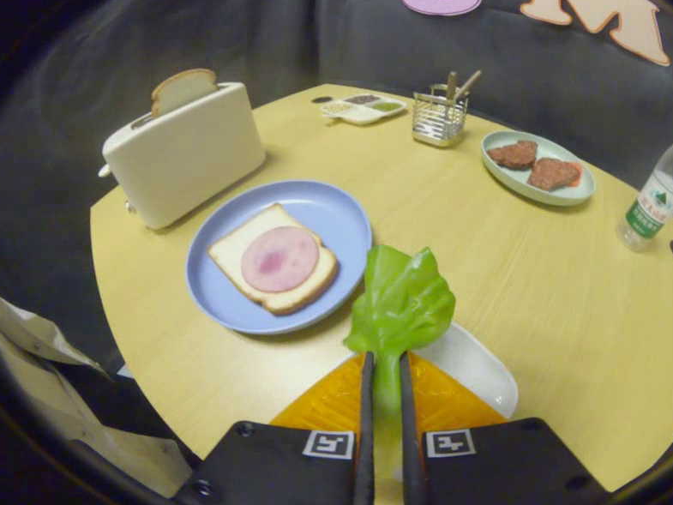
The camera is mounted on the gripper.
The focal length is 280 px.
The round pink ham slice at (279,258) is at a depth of 10.8 in.
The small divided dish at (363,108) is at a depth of 21.1 in.
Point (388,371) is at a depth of 5.0 in.
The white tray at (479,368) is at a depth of 6.9 in.
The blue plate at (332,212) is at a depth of 12.8 in.
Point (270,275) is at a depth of 10.4 in.
